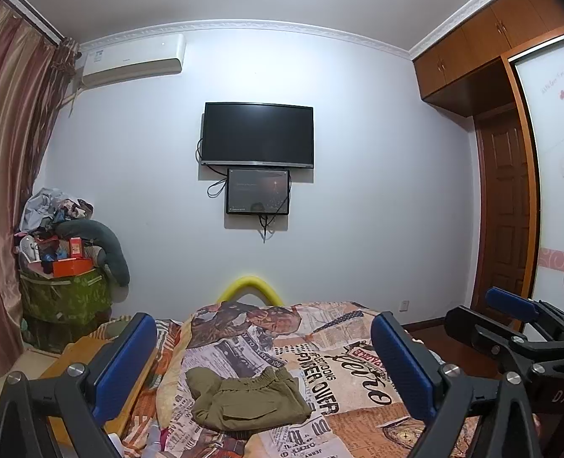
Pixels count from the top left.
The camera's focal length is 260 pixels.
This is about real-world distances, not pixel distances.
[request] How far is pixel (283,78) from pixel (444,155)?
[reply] 1.53 m
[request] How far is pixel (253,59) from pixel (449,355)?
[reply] 2.68 m
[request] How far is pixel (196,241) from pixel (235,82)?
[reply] 1.16 m
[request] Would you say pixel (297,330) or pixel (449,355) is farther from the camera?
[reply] pixel (449,355)
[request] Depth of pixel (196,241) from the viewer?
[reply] 1.64 m
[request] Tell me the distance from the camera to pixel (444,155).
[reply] 1.94 m
